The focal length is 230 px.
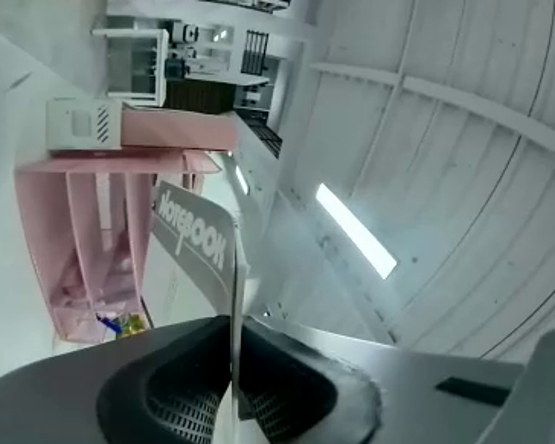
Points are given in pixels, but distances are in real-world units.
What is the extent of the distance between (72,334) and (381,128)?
2.629m

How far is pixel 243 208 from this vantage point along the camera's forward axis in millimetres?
4797

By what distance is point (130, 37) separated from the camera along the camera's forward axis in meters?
1.821

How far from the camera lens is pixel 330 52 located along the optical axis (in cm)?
275.6

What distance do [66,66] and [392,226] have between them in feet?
10.666

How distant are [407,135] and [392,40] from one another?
1021 mm

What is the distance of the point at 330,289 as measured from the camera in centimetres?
305.5

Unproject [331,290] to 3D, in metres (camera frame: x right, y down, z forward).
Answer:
(0.721, 0.899, 3.026)

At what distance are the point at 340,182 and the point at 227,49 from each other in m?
3.365

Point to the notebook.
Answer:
[198, 243]

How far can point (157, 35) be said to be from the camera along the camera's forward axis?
169.1 centimetres

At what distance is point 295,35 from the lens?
8.446 ft

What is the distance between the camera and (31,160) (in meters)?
0.205

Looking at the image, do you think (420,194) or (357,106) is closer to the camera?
(420,194)

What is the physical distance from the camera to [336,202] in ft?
7.603

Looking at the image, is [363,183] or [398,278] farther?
[363,183]

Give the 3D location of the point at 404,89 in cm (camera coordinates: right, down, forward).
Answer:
(125.1, -120.9, 190.8)

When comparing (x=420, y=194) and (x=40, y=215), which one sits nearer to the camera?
(x=40, y=215)
